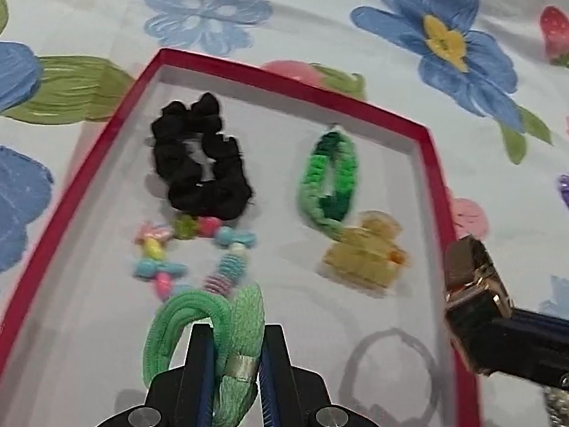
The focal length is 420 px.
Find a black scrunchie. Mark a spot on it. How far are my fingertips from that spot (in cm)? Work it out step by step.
Where the fingertips would meet: pixel (234, 340), depth: about 13.1 cm
Black scrunchie: pixel (222, 197), depth: about 22.4 cm
Ahead = object depth - fingertip depth = 22.4 - 13.1 = 9.3 cm
Right of the fingertips: about -0.7 cm
Down from the fingertips: about -5.3 cm
Distance = sqrt(ahead^2 + right^2 + down^2) = sqrt(9.3^2 + (-0.7)^2 + (-5.3)^2) = 10.7 cm
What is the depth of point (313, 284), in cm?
22.0
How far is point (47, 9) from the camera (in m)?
0.278
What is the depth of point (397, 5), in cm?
42.4
